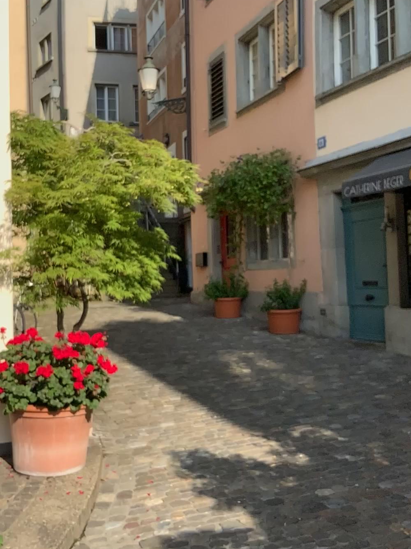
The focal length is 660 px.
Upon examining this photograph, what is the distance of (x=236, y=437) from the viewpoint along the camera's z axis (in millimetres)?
4947

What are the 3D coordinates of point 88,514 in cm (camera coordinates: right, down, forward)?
(-62, 127, 354)

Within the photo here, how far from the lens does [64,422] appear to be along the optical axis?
3.97 metres

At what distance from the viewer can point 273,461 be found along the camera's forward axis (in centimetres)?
435

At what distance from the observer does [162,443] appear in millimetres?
4840

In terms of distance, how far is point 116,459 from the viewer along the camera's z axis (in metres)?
4.49

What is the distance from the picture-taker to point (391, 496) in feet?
12.2

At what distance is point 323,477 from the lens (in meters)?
4.03

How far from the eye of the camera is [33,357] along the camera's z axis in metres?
4.03

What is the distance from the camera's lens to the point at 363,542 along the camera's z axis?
3171mm
